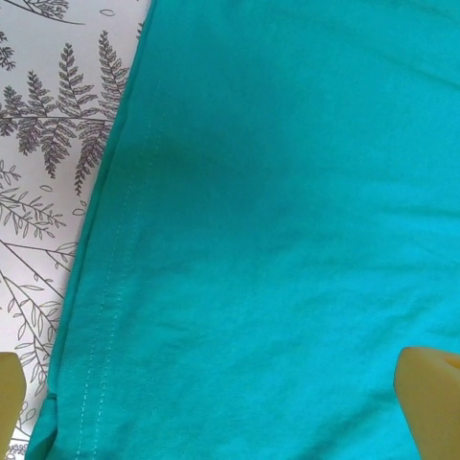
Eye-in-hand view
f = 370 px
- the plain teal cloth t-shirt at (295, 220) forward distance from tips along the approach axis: 10.3cm
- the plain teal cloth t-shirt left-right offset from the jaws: Right 4.5cm
